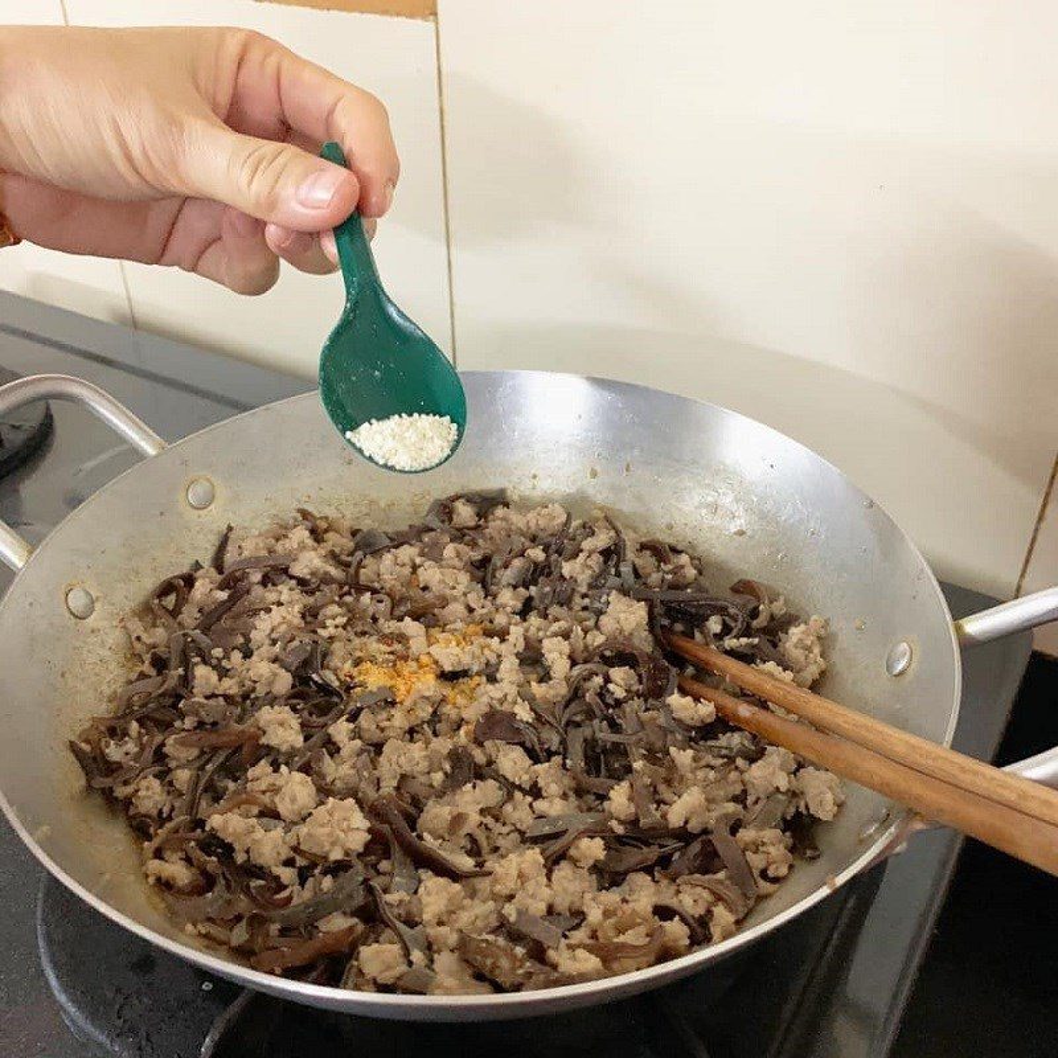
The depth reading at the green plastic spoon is 0.437 meters.
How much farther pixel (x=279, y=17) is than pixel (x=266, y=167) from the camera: 0.123 meters.
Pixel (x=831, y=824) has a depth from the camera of 0.387 meters.
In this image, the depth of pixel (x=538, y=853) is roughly 0.384 meters.
